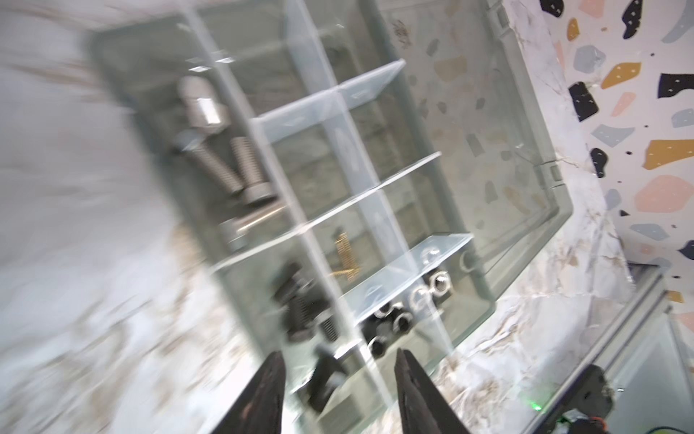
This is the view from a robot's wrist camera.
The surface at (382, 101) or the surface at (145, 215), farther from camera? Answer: surface at (382, 101)
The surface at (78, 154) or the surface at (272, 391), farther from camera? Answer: surface at (78, 154)
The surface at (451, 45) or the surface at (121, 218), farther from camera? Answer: surface at (451, 45)
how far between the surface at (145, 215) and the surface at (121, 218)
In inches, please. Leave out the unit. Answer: 0.6
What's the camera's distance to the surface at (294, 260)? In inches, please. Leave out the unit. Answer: 8.6
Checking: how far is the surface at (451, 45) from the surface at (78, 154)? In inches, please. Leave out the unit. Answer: 14.1
